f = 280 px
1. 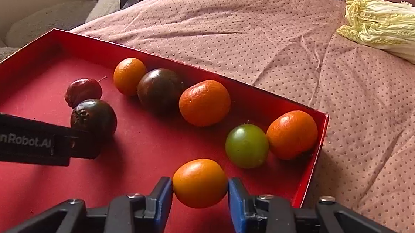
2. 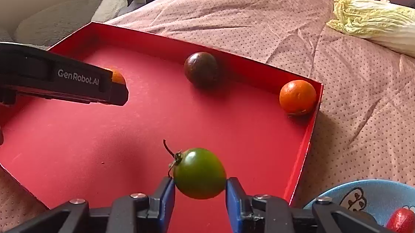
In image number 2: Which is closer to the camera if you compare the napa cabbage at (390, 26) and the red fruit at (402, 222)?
red fruit
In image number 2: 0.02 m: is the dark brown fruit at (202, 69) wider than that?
Yep
